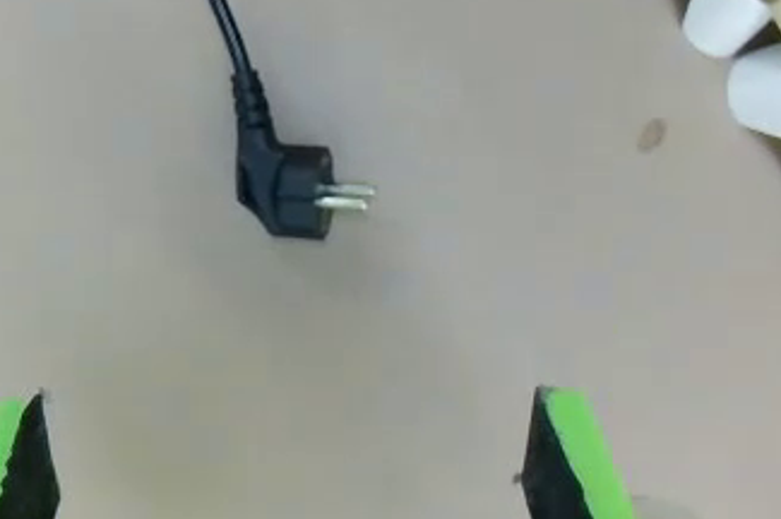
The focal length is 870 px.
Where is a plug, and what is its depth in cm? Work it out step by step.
Position in the image: (284, 181)
Edge pixels: (241, 203), (298, 145)
Span in pixels = sqrt((298 - 241)^2 + (203 - 145)^2) = 81 px
True span ≈ 3.2 cm
Depth = focal length * true span / span in pixels = 870 * 3.2 / 81 = 34.4 cm
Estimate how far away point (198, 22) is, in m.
0.358
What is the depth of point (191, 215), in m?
0.353
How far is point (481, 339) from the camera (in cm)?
34.8
